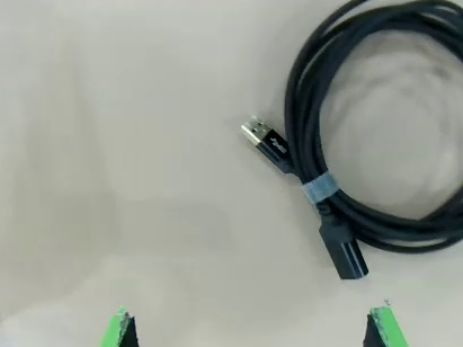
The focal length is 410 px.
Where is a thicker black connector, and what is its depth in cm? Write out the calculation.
Position in the image: (339, 240)
Opposite edges: (329, 218), (357, 278)
Size in pixels = √((357 - 329)² + (278 - 218)²) = 66 px
Actual size ≈ 3.5 cm
Depth = focal length · actual size / size in pixels = 410 · 3.5 / 66 = 21.7 cm
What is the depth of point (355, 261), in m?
0.205
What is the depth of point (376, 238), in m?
0.211
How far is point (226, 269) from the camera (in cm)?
23.0
